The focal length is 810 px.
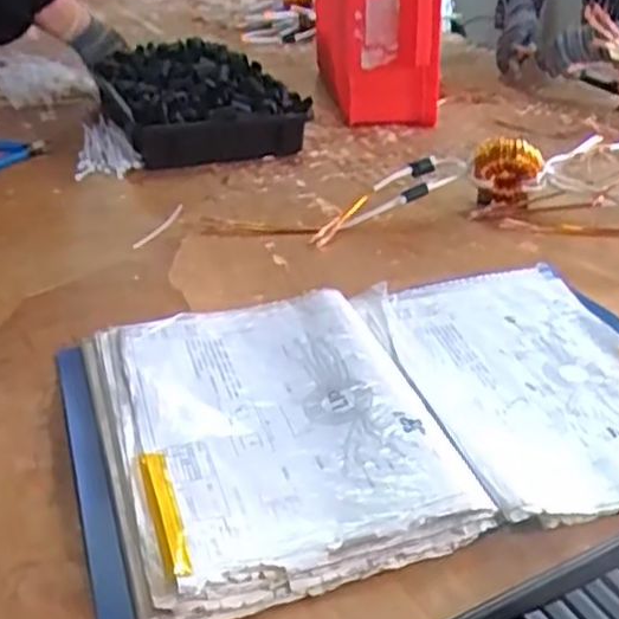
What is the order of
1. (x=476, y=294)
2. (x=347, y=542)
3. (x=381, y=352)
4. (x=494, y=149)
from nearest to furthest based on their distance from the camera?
1. (x=347, y=542)
2. (x=381, y=352)
3. (x=476, y=294)
4. (x=494, y=149)

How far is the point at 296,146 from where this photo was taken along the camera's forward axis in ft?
3.696

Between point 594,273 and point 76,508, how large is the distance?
22.52 inches

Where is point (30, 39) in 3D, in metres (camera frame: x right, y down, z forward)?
(-0.475, -0.460, 1.406)

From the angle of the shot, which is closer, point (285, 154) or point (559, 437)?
point (559, 437)

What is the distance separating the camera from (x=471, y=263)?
2.754ft

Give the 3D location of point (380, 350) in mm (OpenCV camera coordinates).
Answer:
(58, 34, 656)

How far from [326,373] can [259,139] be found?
22.10 inches

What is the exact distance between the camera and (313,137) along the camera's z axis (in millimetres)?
1226

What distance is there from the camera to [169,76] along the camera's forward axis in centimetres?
117.9

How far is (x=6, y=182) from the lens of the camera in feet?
3.367

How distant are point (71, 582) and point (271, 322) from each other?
0.286 m

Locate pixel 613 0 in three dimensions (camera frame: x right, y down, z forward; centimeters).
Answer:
(59.0, -59.9, 152.3)

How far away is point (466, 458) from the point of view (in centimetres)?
53.9

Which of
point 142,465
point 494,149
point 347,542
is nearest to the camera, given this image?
point 347,542

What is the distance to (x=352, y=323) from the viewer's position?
0.691m

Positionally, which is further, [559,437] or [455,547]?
[559,437]

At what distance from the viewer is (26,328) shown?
720 millimetres

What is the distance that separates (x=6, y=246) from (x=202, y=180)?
278 mm

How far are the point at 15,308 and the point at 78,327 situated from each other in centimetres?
8.5

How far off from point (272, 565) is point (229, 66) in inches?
33.24

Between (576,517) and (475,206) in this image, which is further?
(475,206)

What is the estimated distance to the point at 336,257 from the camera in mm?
862
